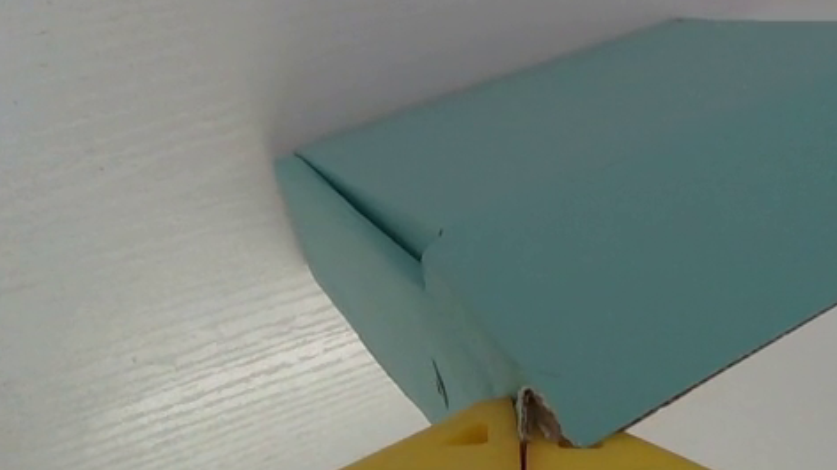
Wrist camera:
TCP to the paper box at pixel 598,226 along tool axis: 1.0 inches
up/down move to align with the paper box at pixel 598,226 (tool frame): up: 0.7 inches
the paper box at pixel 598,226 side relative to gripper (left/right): right
